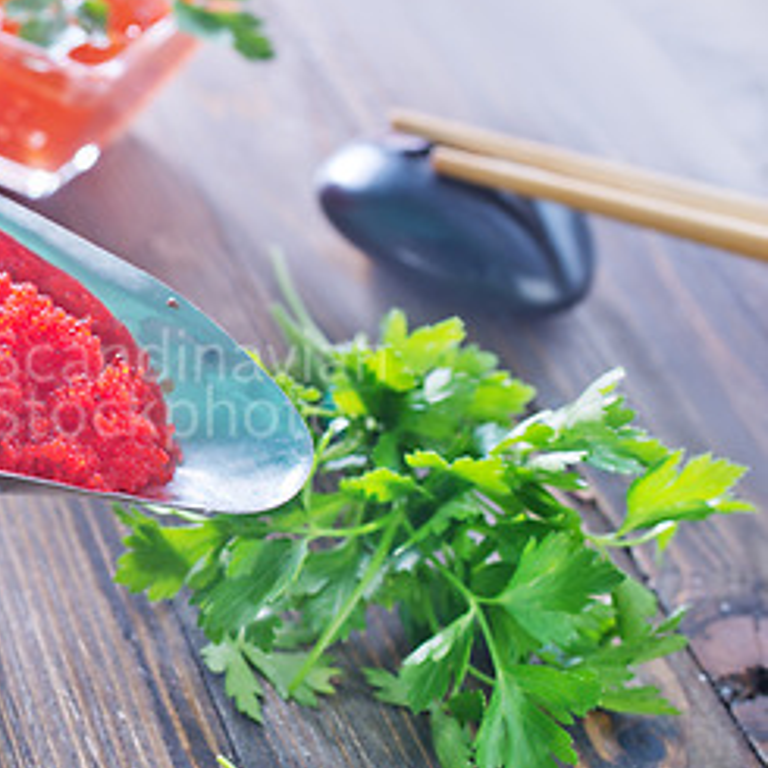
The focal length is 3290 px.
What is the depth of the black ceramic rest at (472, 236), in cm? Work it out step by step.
Endpoints: (321, 164), (589, 287)
True span ≈ 5.6 cm
Span in the image = √((589 − 321)² + (287 − 164)²) = 295 px
Distance = focal length × true span ÷ span in the image = 3290 × 5.6 ÷ 295 = 62.5 cm
